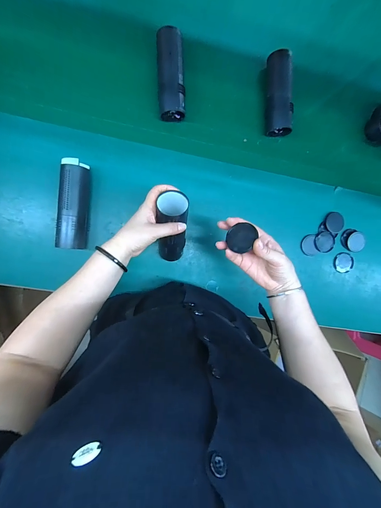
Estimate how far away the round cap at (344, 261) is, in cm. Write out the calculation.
Edge pixels: (343, 252), (343, 273)
Physical size ≈ 5.3 cm
Size in pixels = 273 − 252 = 21 px
Focal length ≈ 250 px
Distance from the camera = focal length × physical size / size in pixels = 250 × 5.3 / 21 = 63.1 cm
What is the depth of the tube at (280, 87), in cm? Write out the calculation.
Edge pixels: (279, 49), (279, 136)
Physical size ≈ 19.2 cm
Size in pixels = 136 − 49 = 87 px
Distance from the camera = focal length × physical size / size in pixels = 250 × 19.2 / 87 = 55.2 cm
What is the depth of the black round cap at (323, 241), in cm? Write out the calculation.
Edge pixels: (324, 230), (324, 253)
Physical size ≈ 5.4 cm
Size in pixels = 253 − 230 = 23 px
Distance from the camera = focal length × physical size / size in pixels = 250 × 5.4 / 23 = 58.7 cm
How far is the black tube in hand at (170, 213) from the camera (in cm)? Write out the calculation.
Edge pixels: (172, 190), (172, 261)
Physical size ≈ 13.6 cm
Size in pixels = 261 − 190 = 71 px
Distance from the camera = focal length × physical size / size in pixels = 250 × 13.6 / 71 = 47.9 cm
